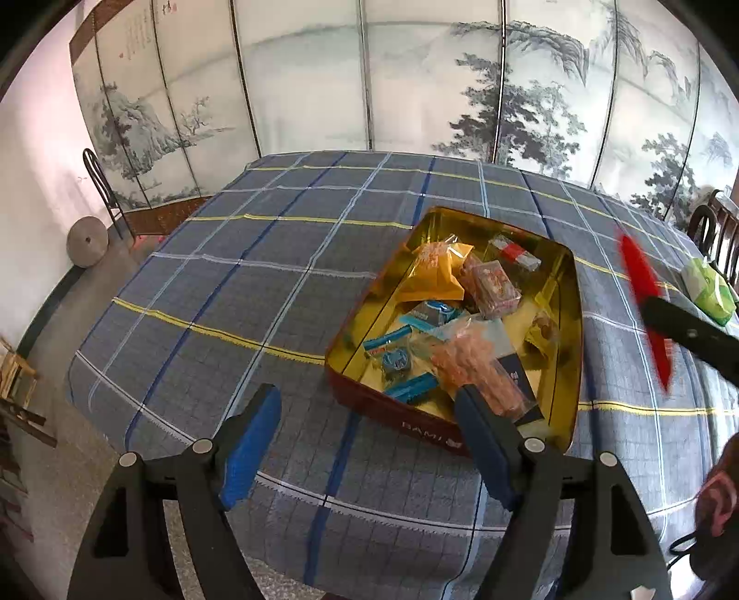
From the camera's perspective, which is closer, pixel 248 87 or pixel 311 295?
pixel 311 295

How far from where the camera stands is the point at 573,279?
235 mm

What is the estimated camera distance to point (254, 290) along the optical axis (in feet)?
1.011

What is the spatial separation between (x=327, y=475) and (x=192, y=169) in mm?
1643

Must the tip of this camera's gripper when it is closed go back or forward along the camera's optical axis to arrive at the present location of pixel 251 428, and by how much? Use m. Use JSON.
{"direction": "back", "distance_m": 0.057}

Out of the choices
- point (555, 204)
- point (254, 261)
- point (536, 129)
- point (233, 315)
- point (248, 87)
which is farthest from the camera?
point (248, 87)

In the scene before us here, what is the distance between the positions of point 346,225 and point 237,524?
0.368 m

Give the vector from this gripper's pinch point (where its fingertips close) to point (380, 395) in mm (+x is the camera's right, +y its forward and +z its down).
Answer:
(7, 40, 16)

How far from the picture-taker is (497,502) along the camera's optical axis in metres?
0.156

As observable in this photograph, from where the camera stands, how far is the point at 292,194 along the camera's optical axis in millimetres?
467

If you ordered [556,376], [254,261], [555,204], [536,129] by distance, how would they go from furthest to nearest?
[536,129]
[555,204]
[254,261]
[556,376]

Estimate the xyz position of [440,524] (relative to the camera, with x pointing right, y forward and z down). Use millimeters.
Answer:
(49, 151, 143)

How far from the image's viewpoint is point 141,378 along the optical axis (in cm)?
23.4

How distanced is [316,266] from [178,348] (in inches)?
7.32

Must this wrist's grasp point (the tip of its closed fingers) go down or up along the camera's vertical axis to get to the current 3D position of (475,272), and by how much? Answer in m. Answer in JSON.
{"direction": "up", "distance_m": 0.072}

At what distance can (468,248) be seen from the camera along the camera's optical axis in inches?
10.33

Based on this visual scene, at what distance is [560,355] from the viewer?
0.218m

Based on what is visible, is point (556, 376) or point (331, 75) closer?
point (556, 376)

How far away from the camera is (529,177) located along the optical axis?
51.6 cm

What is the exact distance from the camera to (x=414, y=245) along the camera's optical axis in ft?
0.958

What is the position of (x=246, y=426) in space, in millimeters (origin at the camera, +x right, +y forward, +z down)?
(-36, 73, 33)

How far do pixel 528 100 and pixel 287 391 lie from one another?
1.148 meters

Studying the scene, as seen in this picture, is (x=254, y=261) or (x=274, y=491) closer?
(x=274, y=491)

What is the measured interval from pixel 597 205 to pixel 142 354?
852 millimetres

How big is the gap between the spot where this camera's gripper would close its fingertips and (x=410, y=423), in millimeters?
69

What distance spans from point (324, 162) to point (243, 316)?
0.449 meters

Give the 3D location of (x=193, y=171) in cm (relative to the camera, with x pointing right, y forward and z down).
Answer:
(-95.7, 120.1, -78.1)
